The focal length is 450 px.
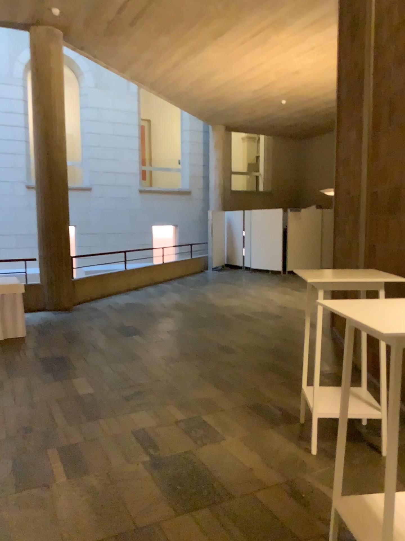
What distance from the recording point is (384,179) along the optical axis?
4.18 meters

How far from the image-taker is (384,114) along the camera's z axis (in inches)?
159

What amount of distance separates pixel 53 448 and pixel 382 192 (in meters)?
3.52

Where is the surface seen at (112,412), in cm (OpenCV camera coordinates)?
(-72, 117, 357)

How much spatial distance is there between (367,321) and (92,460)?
2.08m

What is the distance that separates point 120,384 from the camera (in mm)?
4164

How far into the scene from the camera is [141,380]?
4.27 meters

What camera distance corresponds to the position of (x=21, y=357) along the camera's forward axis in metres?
4.99

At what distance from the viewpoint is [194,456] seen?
289 cm

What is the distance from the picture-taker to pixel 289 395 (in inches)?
153

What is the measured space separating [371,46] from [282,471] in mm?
3465

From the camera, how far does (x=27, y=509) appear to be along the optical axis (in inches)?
93.7

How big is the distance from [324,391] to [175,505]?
1.07 m

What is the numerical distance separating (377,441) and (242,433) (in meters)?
0.91

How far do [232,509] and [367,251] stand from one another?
9.55ft

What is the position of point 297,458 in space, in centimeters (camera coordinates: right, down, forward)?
(61, 123, 285)

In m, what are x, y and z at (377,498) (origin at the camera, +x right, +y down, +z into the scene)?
(0.75, 1.00, 1.91)

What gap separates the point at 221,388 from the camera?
4043 mm
